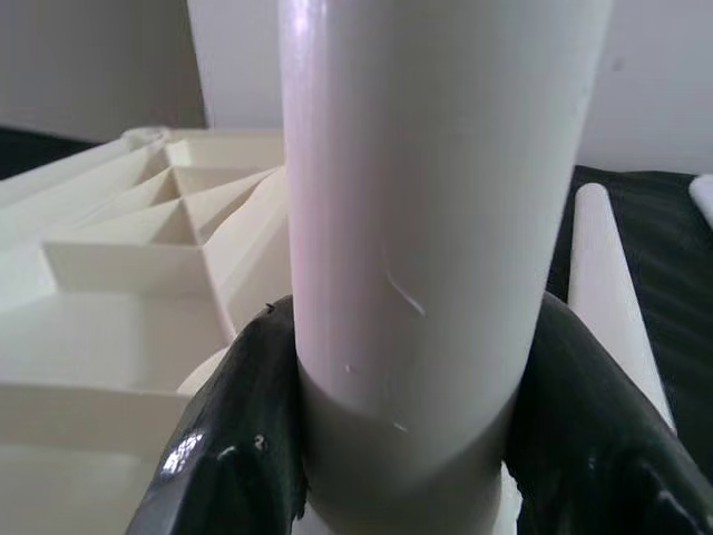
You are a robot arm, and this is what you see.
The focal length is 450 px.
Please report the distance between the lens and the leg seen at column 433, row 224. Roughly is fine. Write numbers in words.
Two inches.

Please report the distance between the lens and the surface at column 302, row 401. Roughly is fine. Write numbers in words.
Three inches.

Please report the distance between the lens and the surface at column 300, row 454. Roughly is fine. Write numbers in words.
Three inches.

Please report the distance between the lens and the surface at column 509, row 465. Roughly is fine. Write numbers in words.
Three inches.

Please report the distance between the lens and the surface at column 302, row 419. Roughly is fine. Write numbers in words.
Three inches.

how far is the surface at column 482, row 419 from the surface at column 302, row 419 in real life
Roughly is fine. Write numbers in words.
One inch.

